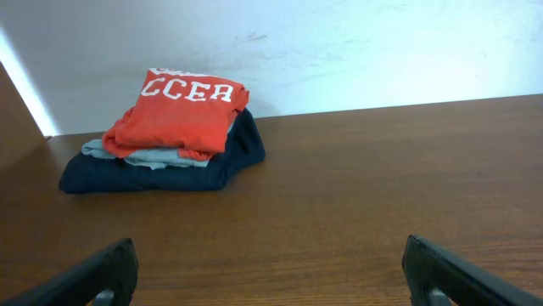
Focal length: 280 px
Prompt: How far the fingers are from the navy garment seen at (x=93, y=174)?
Response: 417 mm

Prompt: What's the remaining forward stroke to the grey cloth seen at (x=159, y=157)?
Response: 282 mm

Prompt: Work out how far the gripper fingertips are from the fabric seen at (x=185, y=110).
Response: 339 mm

Prompt: Should the TCP slide left or right to align with the grey cloth?
Response: left

